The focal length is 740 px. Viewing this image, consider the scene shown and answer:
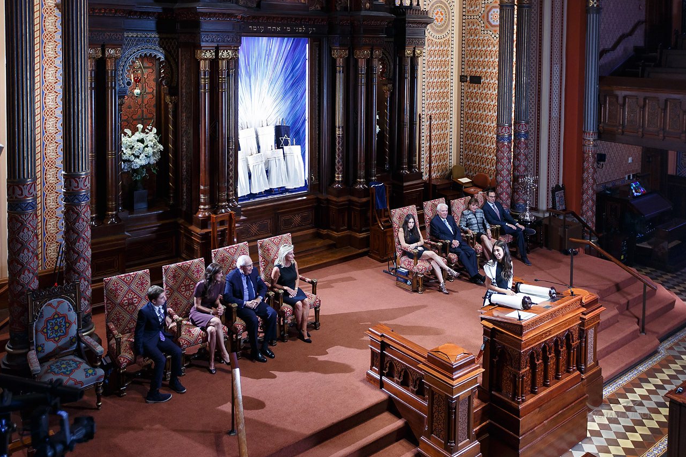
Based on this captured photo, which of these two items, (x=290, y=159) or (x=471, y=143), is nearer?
(x=290, y=159)

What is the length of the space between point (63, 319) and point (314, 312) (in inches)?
116

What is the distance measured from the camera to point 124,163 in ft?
31.7

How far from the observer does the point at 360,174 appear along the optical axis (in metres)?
11.7

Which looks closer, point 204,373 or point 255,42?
point 204,373

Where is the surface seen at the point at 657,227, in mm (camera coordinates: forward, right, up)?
(15076, 6388, 27)

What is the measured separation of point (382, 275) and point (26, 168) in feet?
17.8

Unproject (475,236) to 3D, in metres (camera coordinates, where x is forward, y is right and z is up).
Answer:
(11.16, 1.98, -0.13)

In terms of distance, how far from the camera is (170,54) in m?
9.87

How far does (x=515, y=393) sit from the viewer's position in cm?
735

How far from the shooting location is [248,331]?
7911 mm

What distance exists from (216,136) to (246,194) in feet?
4.41

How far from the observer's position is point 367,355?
321 inches

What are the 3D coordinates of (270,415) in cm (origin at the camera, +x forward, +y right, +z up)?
(685, -67, -172)

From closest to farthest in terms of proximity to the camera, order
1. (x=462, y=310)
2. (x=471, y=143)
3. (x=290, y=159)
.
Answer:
(x=462, y=310) < (x=290, y=159) < (x=471, y=143)

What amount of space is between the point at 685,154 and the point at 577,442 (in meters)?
10.1

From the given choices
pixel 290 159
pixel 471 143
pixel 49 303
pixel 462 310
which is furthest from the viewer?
pixel 471 143

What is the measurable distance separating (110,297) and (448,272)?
4.82 metres

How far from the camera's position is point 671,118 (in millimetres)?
12599

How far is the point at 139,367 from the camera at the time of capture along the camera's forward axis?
7638 mm

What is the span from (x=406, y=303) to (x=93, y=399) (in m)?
4.21

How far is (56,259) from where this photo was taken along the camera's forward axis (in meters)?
8.53
